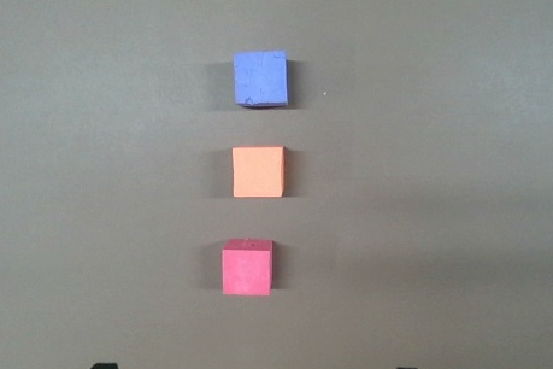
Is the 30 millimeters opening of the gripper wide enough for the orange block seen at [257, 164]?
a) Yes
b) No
b
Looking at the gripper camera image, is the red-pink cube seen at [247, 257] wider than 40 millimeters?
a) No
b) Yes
b
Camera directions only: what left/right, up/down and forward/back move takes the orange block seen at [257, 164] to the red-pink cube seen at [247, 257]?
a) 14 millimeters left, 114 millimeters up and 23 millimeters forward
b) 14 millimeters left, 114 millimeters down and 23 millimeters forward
b
